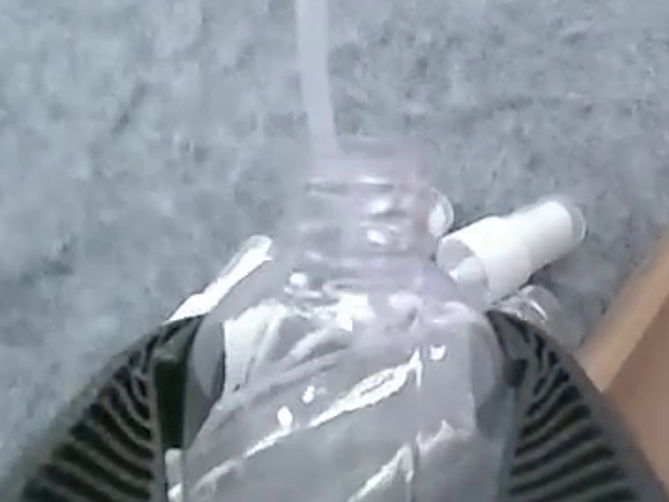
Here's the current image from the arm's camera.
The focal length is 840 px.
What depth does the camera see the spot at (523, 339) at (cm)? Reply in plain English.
The z-distance from the camera to the spot at (523, 339) is 12.2cm.

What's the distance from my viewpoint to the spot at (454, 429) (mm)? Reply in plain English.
Relative to the camera, the spot at (454, 429) sits at a depth of 118mm.

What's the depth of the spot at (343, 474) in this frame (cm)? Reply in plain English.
The camera is separated from the spot at (343, 474) by 11.7cm.

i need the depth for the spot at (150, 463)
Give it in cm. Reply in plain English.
The distance between the lens and the spot at (150, 463) is 10.4cm.

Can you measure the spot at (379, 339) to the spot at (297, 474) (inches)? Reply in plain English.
The direct distance between the spot at (379, 339) and the spot at (297, 474) works out to 0.8in.

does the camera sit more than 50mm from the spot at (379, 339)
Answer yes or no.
Yes.

